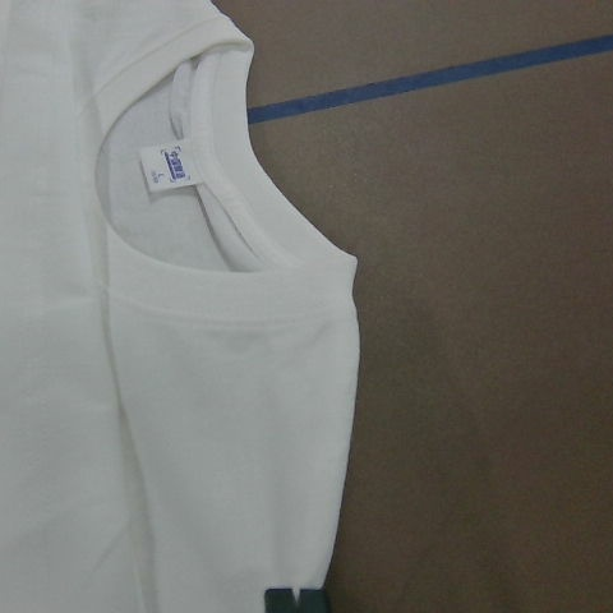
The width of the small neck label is 24 mm.
